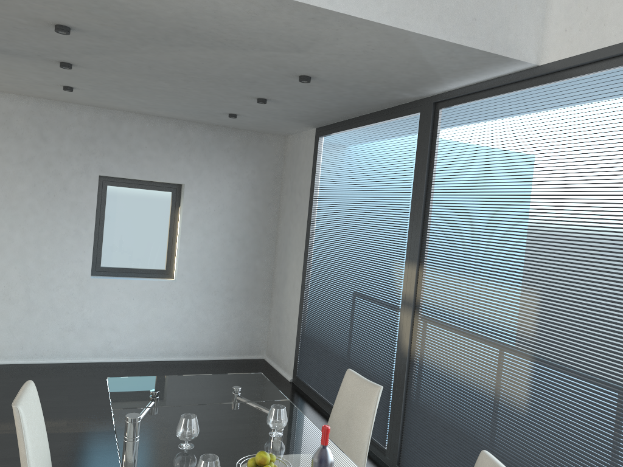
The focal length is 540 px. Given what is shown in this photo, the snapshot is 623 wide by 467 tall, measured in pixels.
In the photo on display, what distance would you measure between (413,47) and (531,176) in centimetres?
95

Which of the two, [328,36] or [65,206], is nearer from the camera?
[328,36]

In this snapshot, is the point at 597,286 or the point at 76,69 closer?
the point at 597,286

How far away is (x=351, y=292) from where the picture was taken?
4.69 meters

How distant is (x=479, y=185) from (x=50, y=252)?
4367mm

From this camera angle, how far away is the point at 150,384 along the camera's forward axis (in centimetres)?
306

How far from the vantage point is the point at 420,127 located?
3903 millimetres

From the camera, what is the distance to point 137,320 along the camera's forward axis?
19.5 feet

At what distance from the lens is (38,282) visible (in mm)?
5535

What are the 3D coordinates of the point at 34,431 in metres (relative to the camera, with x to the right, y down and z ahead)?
(-1.08, 0.77, 2.11)

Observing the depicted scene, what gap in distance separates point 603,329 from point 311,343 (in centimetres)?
326

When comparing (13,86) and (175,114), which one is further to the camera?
(175,114)

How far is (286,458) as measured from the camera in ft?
7.54

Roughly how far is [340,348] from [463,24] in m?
2.98

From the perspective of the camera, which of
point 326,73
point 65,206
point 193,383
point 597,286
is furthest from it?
point 65,206

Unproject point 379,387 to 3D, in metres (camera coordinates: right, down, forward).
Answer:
(0.34, 0.76, 2.68)

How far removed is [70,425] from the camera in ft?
13.6

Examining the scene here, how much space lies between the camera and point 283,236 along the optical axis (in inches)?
248

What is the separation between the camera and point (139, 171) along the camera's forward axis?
19.2 feet

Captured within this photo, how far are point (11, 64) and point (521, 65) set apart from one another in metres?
3.59

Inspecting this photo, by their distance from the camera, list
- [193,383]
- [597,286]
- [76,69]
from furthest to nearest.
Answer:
[76,69] → [193,383] → [597,286]

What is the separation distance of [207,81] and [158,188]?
240 cm

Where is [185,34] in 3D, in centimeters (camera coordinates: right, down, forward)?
(-69, -109, 295)
